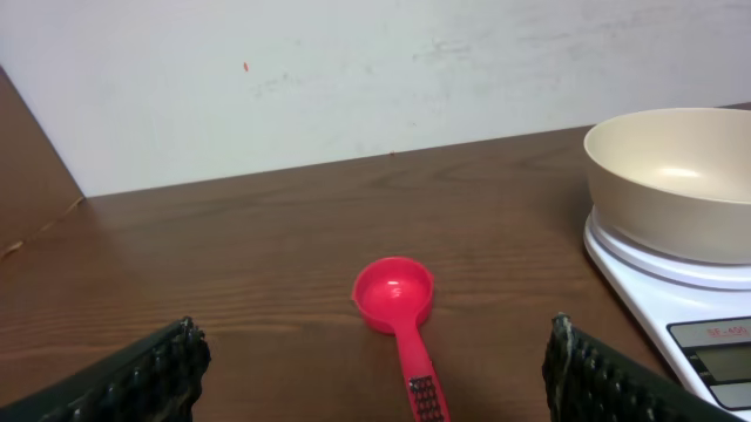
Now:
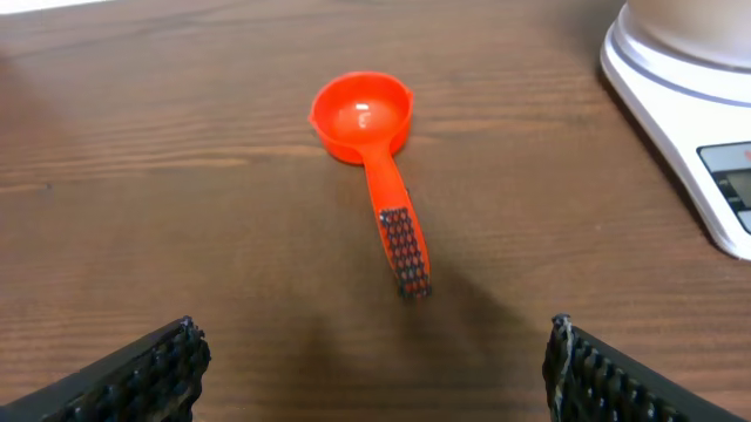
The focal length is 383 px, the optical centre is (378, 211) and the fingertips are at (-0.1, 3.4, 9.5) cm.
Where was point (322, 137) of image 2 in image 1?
[361, 312]
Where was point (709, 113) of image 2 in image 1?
[672, 293]
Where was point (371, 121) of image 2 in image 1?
[401, 297]
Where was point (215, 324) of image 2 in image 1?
out of view
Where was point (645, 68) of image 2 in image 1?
[618, 255]
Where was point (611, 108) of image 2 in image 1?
[598, 284]
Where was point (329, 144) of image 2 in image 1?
[367, 318]
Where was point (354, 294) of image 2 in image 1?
out of view
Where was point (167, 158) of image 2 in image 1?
[233, 323]
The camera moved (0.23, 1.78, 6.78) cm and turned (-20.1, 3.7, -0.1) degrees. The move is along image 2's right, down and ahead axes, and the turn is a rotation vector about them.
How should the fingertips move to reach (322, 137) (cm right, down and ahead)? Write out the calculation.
Same point in image 1: (361, 312)
Lens distortion: small
Without the rotation = (361, 312) rotated by (20.1, -3.7, 0.1) degrees = (337, 175)
Parallax in y = 175 − 137 = 38 px
Pixels from centre = 175 − 211 = -36 px
Depth = (focal length × move down − pixels from centre × move ahead) / parallax = (383 × 1.78 − (-36) × 6.78) / 38 = (681.74 − (-244.08)) / 38 = 925.82 / 38 = 24.4 cm
Right of the camera = (x − centre x) × depth / focal length = (322 − 378) × 24.4 / 383 = -3.6 cm
Down from the camera = (y − centre y) × depth / focal length = (137 − 211) × 24.4 / 383 = -4.7 cm
Offset = (right, down, depth) − fingertips = (-3.6, -4.7, 24.4) − (-0.1, 3.4, 9.5) = (-3.5, -8.1, 14.9) cm
If I closed now, would that point be between the fingertips? no
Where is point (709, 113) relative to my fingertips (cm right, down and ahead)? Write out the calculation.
Same point in image 1: (672, 293)
Lens distortion: small
Without the rotation = (672, 293) rotated by (20.1, -3.7, 0.1) degrees = (631, 157)
Parallax in x = 631 − 709 = -78 px
Pixels from centre = 631 − 378 = 253 px
Depth = (focal length × move right − pixels from centre × move ahead) / parallax = (383 × 0.23 − 253 × 6.78) / (-78) = (88.09 − 1715.34) / (-78) = -1627.25 / (-78) = 20.9 cm
Right of the camera ≈ 18.3 cm
Down from the camera ≈ -5.5 cm
Offset = (right, down, depth) − fingertips = (18.3, -5.5, 20.9) − (-0.1, 3.4, 9.5) = (18.4, -8.9, 11.4) cm
If I closed now, would that point be between the fingertips? no
